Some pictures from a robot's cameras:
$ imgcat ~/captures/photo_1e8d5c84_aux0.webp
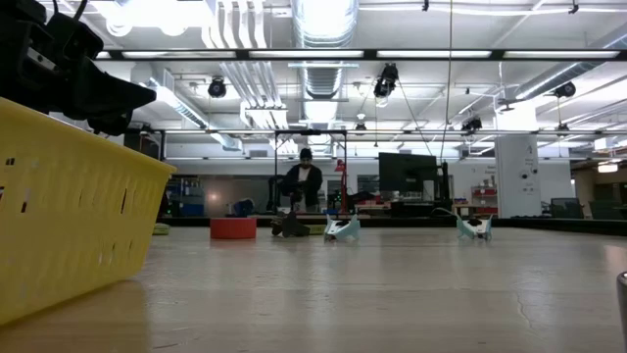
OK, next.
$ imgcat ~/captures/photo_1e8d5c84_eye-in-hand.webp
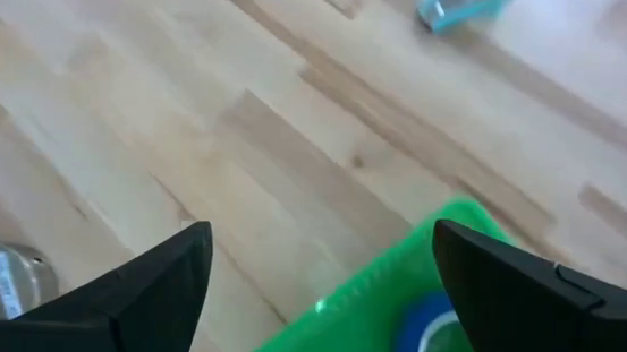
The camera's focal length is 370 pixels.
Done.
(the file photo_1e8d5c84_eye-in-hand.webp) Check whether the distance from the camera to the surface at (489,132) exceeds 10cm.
yes
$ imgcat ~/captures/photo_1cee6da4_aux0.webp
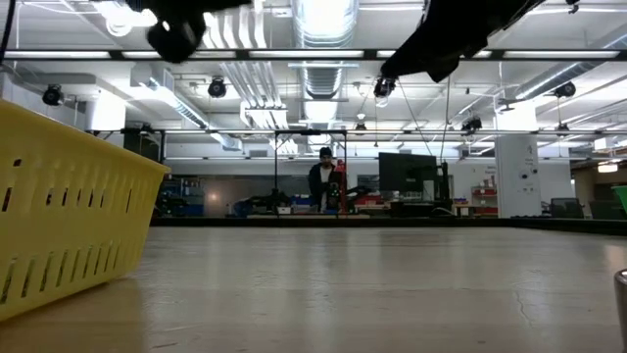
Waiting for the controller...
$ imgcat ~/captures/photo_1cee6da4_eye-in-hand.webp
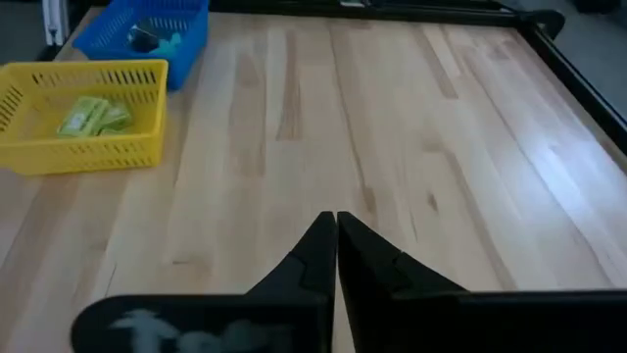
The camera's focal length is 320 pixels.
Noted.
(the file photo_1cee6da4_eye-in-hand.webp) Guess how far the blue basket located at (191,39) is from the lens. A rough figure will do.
roughly 41cm
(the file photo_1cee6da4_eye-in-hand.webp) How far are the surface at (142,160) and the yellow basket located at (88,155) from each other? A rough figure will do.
roughly 4cm
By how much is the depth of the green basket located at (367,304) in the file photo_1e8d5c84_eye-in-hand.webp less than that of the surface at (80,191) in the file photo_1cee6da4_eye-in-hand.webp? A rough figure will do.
8cm
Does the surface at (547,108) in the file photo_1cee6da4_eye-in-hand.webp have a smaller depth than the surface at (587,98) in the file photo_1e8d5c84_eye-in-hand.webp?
no
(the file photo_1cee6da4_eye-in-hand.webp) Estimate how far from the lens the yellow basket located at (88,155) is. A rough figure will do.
roughly 29cm
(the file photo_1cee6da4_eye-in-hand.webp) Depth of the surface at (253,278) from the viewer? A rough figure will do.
roughly 27cm
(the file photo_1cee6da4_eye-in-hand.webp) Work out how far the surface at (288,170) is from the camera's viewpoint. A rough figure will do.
roughly 34cm
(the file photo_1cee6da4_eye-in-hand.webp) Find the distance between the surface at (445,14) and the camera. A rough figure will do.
roughly 56cm
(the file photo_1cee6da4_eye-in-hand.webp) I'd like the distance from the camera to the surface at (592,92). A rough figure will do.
roughly 45cm
